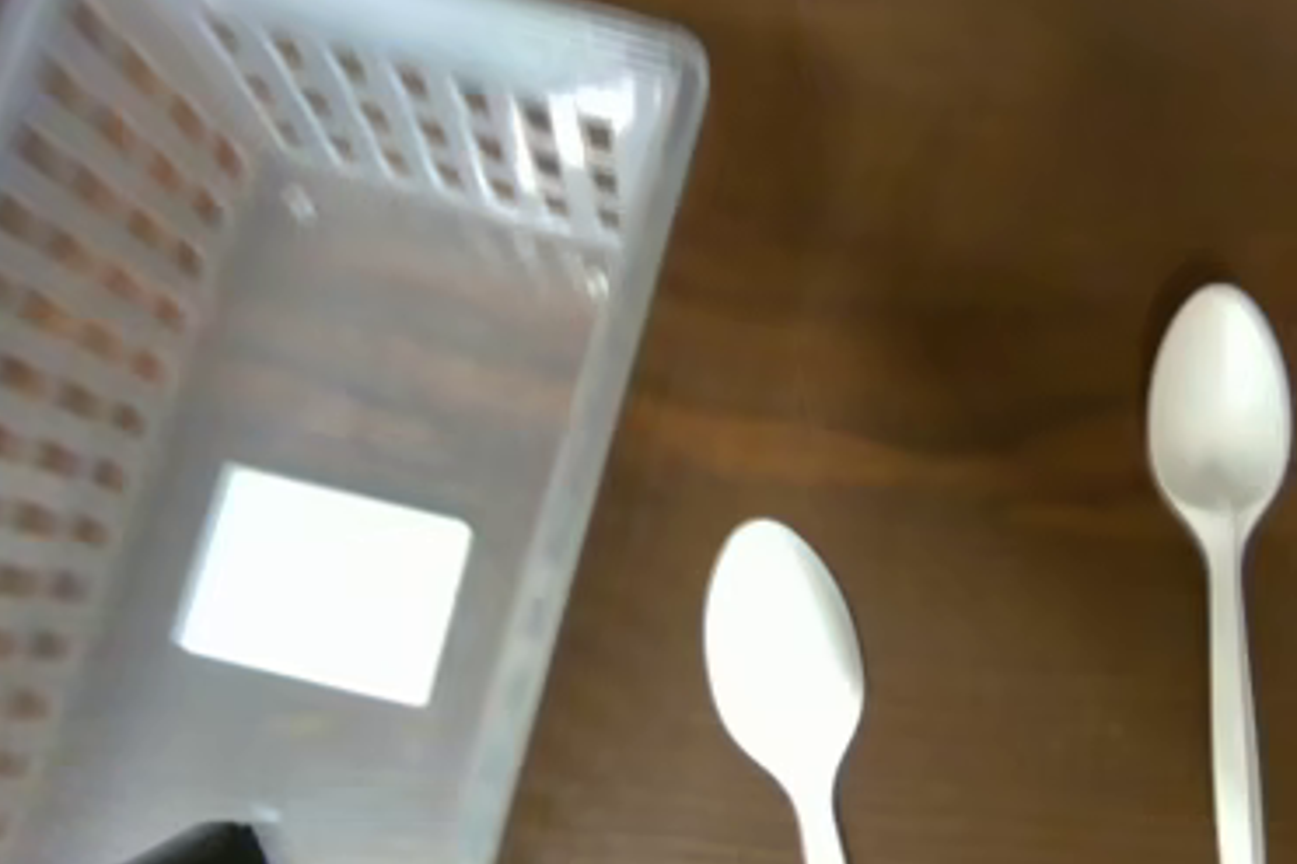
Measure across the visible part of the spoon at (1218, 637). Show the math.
Actual span: about 14.3 cm
Edge pixels: (1218, 285), (1218, 851)
Span in the image = 851 - 285 = 566 px
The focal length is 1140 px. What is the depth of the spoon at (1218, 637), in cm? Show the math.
Depth = focal length * actual span / span in the image = 1140 * 14.3 / 566 = 28.8 cm
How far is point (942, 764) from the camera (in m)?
0.28
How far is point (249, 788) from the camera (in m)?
0.27
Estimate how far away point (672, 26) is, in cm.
30.2
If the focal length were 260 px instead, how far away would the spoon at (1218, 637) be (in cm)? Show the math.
Depth = focal length * actual span / span in the image = 260 * 14.3 / 566 = 6.6 cm
